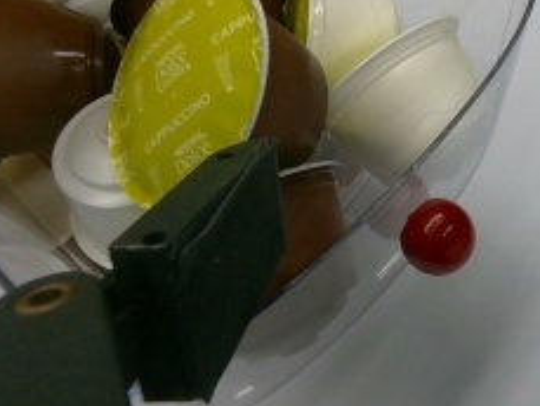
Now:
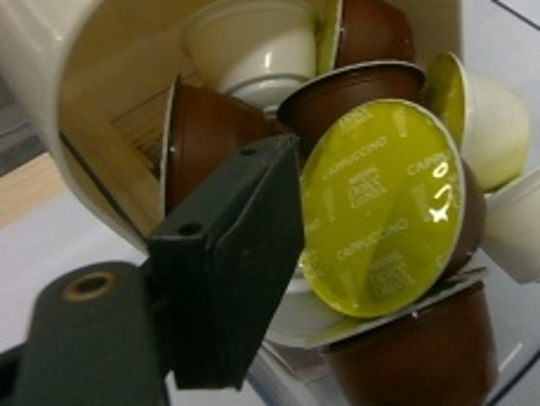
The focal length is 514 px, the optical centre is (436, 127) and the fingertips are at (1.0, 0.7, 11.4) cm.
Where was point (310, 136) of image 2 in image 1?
[131, 30]
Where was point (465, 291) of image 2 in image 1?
[298, 177]
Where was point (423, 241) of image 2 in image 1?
[226, 114]
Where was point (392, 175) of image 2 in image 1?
[197, 49]
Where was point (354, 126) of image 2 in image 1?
[167, 7]
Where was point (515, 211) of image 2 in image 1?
[366, 98]
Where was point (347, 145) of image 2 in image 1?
[159, 27]
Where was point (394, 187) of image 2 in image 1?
[198, 61]
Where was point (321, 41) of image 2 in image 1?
out of view
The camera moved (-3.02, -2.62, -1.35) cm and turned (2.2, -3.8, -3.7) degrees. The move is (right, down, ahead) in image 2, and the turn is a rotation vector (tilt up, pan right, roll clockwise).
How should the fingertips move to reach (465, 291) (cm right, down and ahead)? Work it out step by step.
In image 1: (298, 177)
Lens distortion: small
With the camera's turn undone = (298, 177) rotated by (-2.2, 3.8, 3.7) degrees = (330, 188)
Shift in x = 330 - 465 = -135 px
Pixels from centre = 330 - 436 = -106 px
Depth = (focal length * move right - pixels from centre * move ahead) / shift = (514 * (-3.02) - (-106) * (-1.35)) / (-135) = (-1552.28 - 143.1) / (-135) = -1695.38 / (-135) = 12.6 cm
Right of the camera = (x - centre x) * depth / focal length = (465 - 436) * 12.6 / 514 = 0.7 cm
Down from the camera = (y - centre y) * depth / focal length = (291 - 127) * 12.6 / 514 = 4.0 cm
Offset = (right, down, depth) - fingertips = (0.7, 4.0, 12.6) - (1.0, 0.7, 11.4) = (-0.3, 3.3, 1.2) cm
Between the fingers? no
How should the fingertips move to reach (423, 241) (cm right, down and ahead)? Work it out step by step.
In image 1: (226, 114)
Lens distortion: small
With the camera's turn undone = (226, 114) rotated by (-2.2, 3.8, 3.7) degrees = (266, 122)
Shift in x = 266 - 423 = -157 px
Pixels from centre = 266 - 436 = -170 px
Depth = (focal length * move right - pixels from centre * move ahead) / shift = (514 * (-3.02) - (-170) * (-1.35)) / (-157) = (-1552.28 - 229.5) / (-157) = -1781.78 / (-157) = 11.3 cm
Right of the camera = (x - centre x) * depth / focal length = (423 - 436) * 11.3 / 514 = -0.3 cm
Down from the camera = (y - centre y) * depth / focal length = (241 - 127) * 11.3 / 514 = 2.5 cm
Offset = (right, down, depth) - fingertips = (-0.3, 2.5, 11.3) - (1.0, 0.7, 11.4) = (-1.3, 1.8, -0.1) cm
Between the fingers? maybe
